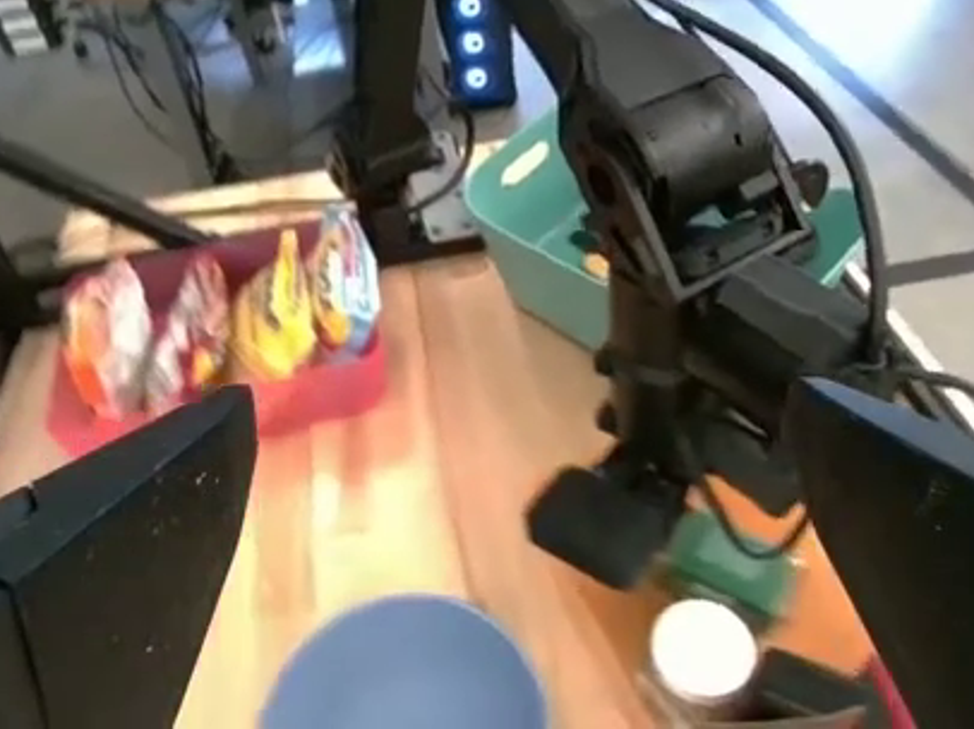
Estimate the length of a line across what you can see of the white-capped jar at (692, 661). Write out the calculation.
Actual size ≈ 4.8 cm
Edge pixels: (651, 661), (756, 661)
Apparent size = 756 − 651 = 105 px
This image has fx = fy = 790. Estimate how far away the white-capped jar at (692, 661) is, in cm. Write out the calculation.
Depth = focal length × actual size ÷ apparent size = 790 × 4.8 ÷ 105 = 36.1 cm
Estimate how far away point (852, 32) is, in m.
2.801
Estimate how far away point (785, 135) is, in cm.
235.3
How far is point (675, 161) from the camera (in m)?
0.304
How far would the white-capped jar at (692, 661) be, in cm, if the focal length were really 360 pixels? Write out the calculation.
Depth = focal length × actual size ÷ apparent size = 360 × 4.8 ÷ 105 = 16.5 cm
